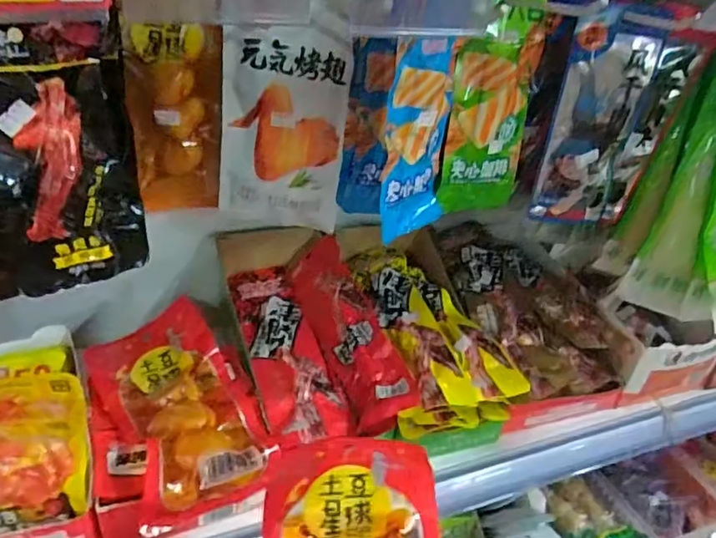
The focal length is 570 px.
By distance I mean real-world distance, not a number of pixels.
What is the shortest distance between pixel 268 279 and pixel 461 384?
262mm

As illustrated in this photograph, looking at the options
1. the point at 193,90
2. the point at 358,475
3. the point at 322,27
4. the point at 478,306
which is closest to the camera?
the point at 358,475

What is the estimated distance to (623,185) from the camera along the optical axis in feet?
1.803

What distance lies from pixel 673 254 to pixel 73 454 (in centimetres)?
54.0

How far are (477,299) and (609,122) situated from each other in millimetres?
248

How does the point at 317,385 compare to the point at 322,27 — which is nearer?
the point at 322,27

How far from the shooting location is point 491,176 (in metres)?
0.537

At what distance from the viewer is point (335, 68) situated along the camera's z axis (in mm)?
477

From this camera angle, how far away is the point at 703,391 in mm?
701

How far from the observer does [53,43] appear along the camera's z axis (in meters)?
0.338

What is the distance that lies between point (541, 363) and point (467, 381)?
0.359ft

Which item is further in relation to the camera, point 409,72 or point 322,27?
point 322,27

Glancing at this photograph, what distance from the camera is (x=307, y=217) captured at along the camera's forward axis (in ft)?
1.822

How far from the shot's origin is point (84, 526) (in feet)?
1.423

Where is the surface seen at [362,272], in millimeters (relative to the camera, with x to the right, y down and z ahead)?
(5, 4, 667)

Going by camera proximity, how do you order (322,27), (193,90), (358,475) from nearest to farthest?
(358,475)
(322,27)
(193,90)

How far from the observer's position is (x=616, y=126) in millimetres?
503

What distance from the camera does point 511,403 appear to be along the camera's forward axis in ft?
1.900

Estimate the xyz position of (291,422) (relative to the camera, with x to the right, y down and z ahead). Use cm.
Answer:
(-6.0, 13.9, 51.4)

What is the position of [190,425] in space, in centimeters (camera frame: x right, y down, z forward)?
(-14.0, 13.0, 47.3)

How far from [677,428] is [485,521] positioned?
26.3 cm

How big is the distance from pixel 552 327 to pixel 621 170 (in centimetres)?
19.3

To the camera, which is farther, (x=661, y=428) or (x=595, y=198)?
(x=661, y=428)
